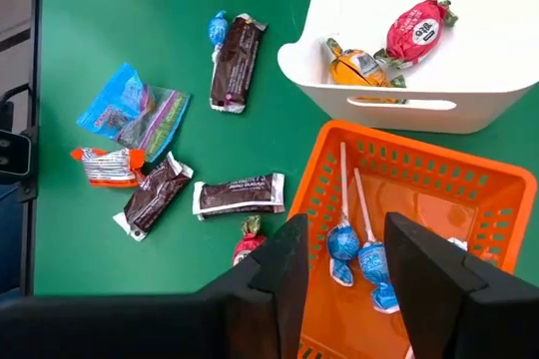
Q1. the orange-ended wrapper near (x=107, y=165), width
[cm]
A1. 3.0 centimeters

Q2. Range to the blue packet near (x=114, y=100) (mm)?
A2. Roughly 297 millimeters.

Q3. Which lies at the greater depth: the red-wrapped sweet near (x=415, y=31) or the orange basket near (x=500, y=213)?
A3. I think the red-wrapped sweet.

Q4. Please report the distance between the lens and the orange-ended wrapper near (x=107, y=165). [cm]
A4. I'd say 27.7 centimeters.

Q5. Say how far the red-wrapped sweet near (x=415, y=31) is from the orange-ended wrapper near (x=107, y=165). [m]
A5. It's about 0.269 meters.

